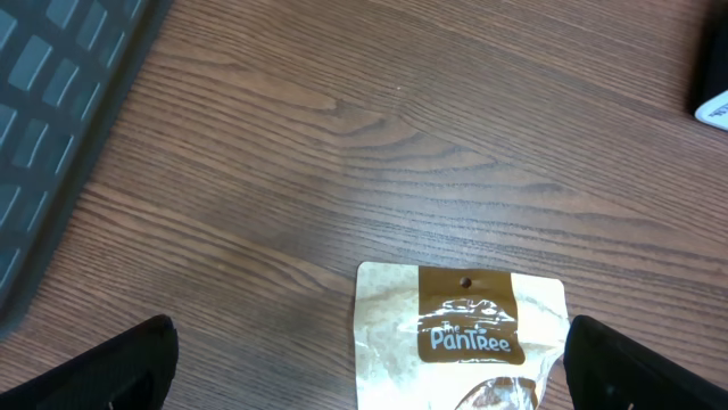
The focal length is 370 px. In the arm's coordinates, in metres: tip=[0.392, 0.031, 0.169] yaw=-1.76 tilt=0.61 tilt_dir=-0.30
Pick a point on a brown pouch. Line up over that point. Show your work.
Brown pouch: pixel (461, 329)
Going straight down, the gripper lands at: (345, 287)
Error right in the picture ≈ 0.076 m
Error up in the picture ≈ -0.026 m
Picture right, in the arm's axes = (cos(yaw), sin(yaw)) = (cos(-1.76), sin(-1.76)) = (-0.188, -0.982)
Picture up, in the arm's axes = (-sin(yaw), cos(yaw)) = (0.982, -0.188)
Move = error right * picture right + error up * picture up = 0.076 * (-0.188, -0.982) + (-0.026) * (0.982, -0.188) = (-0.040, -0.070) m
Goal = tip + move = (0.392, 0.031) + (-0.040, -0.070) = (0.352, -0.039) m
Length of the move = sqrt((-0.040)^2 + (-0.070)^2) = 0.081 m
Lined up before moving (within 0.02 m)? 0.081 >= 0.02, so no
